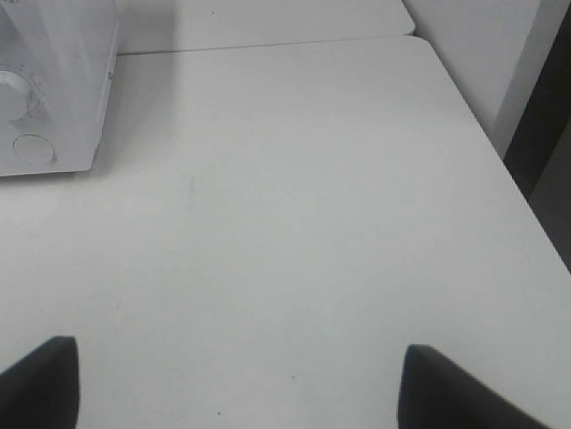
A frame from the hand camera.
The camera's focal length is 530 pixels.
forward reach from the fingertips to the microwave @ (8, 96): 0.352 m.
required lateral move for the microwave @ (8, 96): Left.
